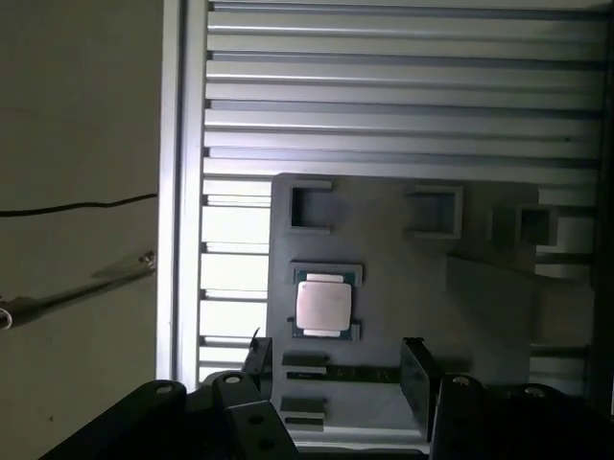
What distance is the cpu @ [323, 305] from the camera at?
29.5 cm

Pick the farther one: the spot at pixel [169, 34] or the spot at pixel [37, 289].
The spot at pixel [37, 289]

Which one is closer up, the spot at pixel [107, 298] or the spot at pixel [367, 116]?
The spot at pixel [367, 116]

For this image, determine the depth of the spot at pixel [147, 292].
114.7 cm

